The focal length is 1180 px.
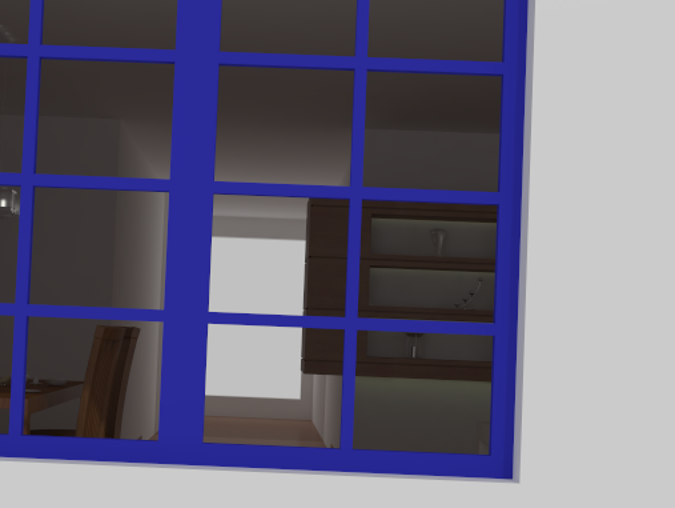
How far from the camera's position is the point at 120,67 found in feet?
21.4

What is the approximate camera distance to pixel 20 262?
2989 mm

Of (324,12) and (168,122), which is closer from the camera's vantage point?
(324,12)

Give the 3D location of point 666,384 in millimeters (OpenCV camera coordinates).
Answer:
(811, 324, 2988)

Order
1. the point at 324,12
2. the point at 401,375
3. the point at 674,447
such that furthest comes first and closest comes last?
the point at 401,375, the point at 324,12, the point at 674,447

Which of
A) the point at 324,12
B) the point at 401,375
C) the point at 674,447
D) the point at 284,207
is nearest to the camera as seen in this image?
the point at 674,447

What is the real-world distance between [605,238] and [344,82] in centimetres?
392

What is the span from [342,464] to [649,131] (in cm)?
114

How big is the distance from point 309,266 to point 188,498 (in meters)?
4.93

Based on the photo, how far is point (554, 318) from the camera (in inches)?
117

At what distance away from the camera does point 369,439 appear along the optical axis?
8109 mm

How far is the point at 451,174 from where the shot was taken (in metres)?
8.26

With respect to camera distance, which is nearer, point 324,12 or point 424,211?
point 324,12

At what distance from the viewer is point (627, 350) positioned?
299 centimetres

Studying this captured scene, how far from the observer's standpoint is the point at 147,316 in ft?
9.84

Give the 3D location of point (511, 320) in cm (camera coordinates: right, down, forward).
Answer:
(44, 17, 306)

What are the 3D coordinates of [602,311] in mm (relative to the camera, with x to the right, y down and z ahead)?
(656, 143, 2992)

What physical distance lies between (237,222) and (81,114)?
6866 millimetres

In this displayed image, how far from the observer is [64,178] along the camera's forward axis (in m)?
3.01

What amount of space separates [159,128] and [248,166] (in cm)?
185

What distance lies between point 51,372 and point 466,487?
5.56 meters

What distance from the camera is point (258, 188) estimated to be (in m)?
3.04

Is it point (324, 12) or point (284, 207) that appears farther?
point (284, 207)
